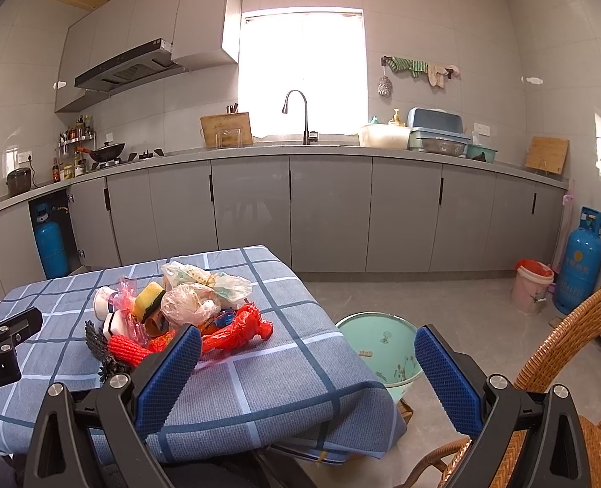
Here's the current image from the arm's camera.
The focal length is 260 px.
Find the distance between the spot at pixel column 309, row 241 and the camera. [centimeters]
Close to 143.8 cm.
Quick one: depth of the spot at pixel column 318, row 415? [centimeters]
Its depth is about 25.9 cm.
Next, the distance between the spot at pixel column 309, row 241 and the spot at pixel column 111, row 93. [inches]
Somewhere around 87.6 in.
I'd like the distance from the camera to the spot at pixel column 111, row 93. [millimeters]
It's about 1606 mm away.
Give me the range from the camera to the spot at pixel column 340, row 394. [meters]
Close to 0.278 m.
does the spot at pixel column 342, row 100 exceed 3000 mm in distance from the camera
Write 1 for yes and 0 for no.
0
